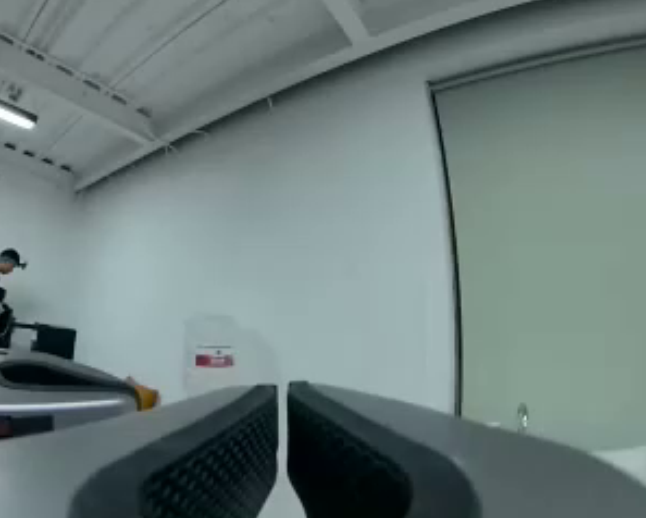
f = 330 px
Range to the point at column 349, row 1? About 49.4 inches.
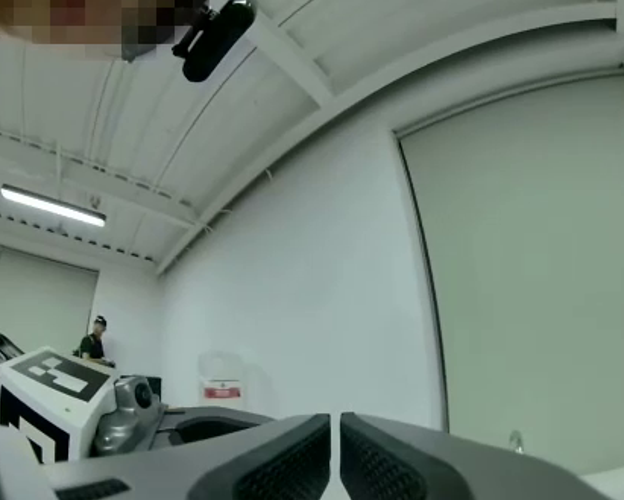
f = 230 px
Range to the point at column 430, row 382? About 25.0 inches.
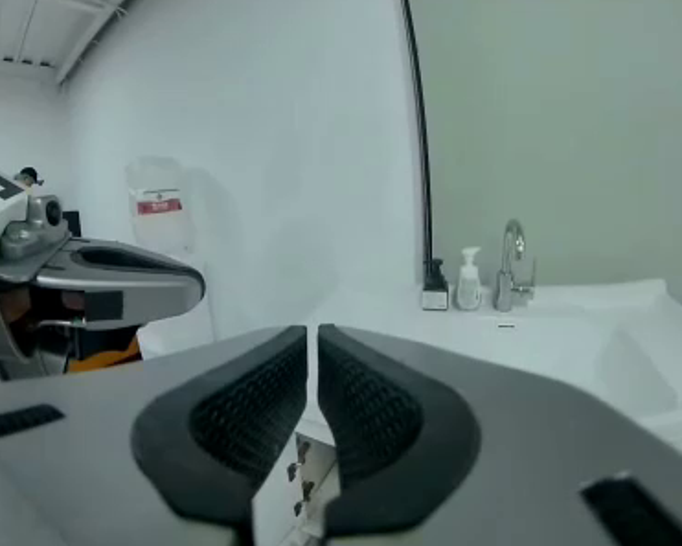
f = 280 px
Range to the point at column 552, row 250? About 31.9 inches.
